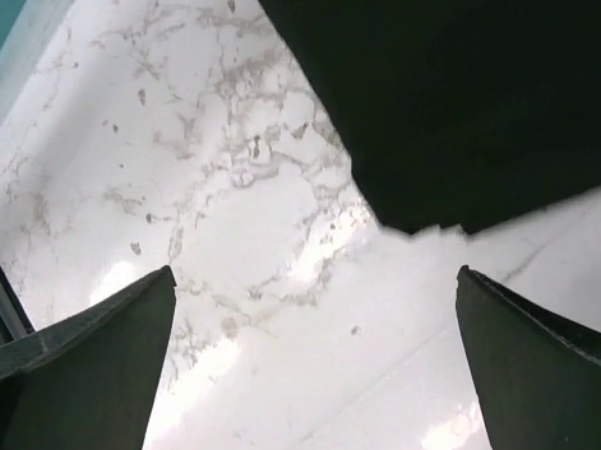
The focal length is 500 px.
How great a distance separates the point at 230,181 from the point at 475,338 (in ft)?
0.672

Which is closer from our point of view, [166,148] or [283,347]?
[283,347]

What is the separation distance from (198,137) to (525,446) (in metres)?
0.264

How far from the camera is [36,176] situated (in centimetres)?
40.7

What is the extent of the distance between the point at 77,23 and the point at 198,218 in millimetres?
184

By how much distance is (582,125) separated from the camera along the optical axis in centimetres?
19.2

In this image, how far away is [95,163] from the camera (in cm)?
36.9

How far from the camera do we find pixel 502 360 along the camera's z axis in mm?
112

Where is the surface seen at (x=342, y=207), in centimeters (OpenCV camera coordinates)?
(2.3, -1.0, 26.9)

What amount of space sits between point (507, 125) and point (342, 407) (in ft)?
0.563

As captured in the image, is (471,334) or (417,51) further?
(417,51)

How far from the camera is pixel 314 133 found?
0.275 meters

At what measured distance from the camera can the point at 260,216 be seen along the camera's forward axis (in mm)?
297

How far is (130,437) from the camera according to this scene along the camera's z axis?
4.63 inches

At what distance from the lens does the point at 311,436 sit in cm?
28.8

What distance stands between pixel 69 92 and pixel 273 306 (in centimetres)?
23.3

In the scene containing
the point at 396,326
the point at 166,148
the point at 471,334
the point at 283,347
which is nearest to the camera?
the point at 471,334

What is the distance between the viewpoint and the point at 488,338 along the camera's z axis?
0.121 meters

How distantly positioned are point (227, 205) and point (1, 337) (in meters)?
0.274

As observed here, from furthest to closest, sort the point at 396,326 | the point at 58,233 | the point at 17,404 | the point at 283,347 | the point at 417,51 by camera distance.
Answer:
the point at 58,233 → the point at 283,347 → the point at 396,326 → the point at 417,51 → the point at 17,404

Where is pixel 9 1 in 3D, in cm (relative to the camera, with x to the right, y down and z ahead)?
(-23.1, -17.8, 39.8)

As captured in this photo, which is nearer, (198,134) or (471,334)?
(471,334)

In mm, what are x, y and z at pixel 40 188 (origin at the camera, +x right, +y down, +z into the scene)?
(-208, -30, 405)
